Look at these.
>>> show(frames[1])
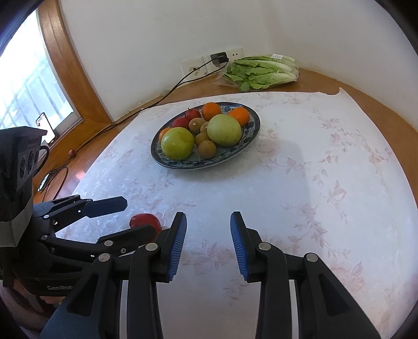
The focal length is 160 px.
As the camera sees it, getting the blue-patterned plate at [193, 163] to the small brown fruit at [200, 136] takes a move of 0.4 inches right, 1.4 inches up and 0.2 inches forward.
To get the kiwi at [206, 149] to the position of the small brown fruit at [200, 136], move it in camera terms 0.3 inches left, 0.8 inches up and 0.6 inches forward.
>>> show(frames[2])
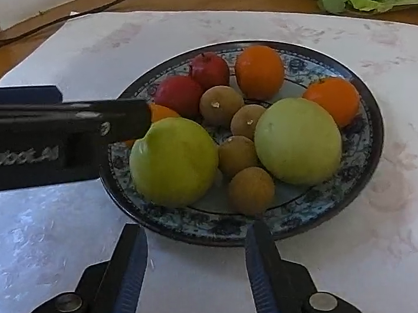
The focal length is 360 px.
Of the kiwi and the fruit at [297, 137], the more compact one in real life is the kiwi.
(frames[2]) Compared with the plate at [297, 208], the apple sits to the left in the photo.
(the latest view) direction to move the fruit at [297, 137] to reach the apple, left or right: left
